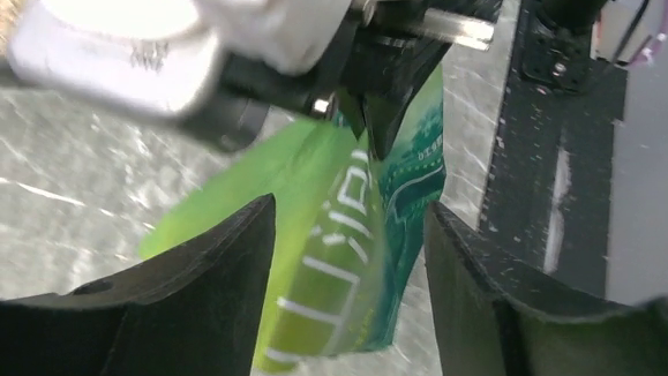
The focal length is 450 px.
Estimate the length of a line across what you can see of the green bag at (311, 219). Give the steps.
Physical size: about 13.0 cm
Endpoints: (279, 131), (361, 351)
Apparent size = sqrt((361 - 279)^2 + (351 - 131)^2) = 235 px
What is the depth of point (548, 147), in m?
0.439
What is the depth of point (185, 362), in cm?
7.9
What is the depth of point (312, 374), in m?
0.345
